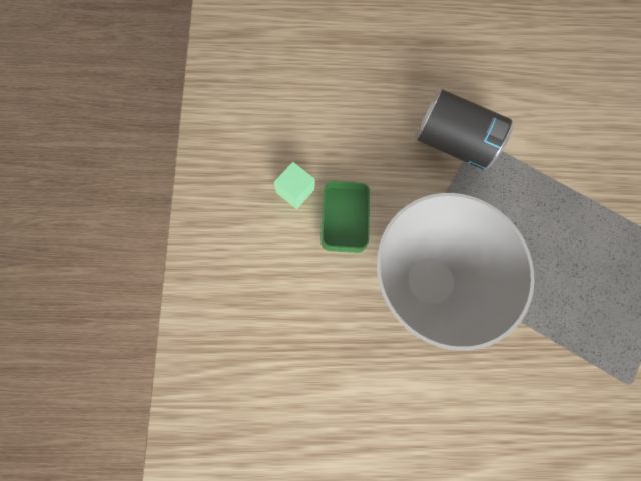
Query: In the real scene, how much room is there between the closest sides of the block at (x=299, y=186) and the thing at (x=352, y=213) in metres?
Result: Approx. 0.014 m
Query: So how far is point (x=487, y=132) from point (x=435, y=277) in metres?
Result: Approx. 0.198 m
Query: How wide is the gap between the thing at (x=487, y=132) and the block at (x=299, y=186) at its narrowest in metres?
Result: Approx. 0.156 m
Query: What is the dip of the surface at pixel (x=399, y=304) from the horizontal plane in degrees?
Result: Approx. 61°
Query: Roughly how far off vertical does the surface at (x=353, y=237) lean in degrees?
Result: Approx. 90°
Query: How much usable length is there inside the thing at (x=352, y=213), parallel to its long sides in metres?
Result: Approx. 0.088 m
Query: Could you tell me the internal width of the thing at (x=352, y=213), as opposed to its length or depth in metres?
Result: Approx. 0.058 m
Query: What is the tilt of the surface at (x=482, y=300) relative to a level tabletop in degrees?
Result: Approx. 56°
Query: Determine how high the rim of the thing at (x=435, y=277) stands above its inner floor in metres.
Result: Approx. 0.090 m
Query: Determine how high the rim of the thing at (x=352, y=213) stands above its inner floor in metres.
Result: Approx. 0.021 m
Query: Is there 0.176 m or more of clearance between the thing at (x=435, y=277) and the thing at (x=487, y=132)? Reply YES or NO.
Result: NO
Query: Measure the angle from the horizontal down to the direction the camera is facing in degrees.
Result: Approx. 75°
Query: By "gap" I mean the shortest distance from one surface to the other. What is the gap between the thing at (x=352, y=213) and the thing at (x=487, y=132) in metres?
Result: Approx. 0.098 m
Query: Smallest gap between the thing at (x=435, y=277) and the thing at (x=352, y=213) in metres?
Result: Approx. 0.039 m
